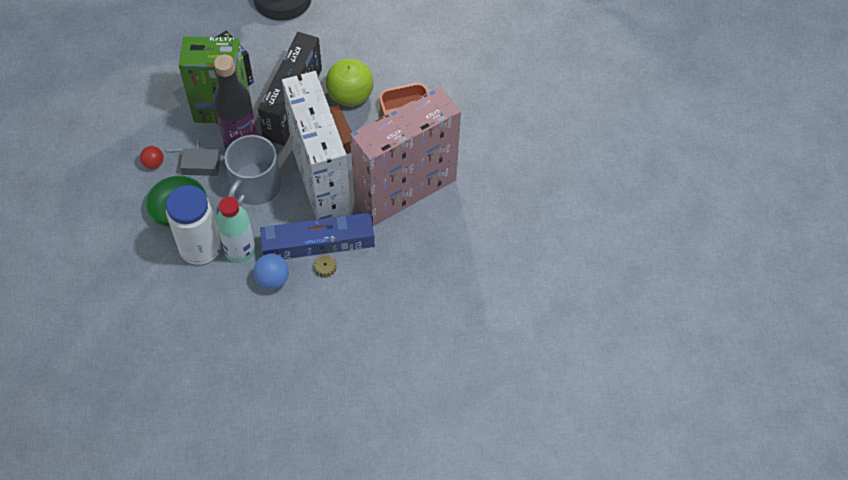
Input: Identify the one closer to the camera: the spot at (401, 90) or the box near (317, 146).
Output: The box near (317, 146)
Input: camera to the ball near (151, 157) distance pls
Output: Around 194 cm
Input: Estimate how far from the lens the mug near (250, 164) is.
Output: Around 198 cm
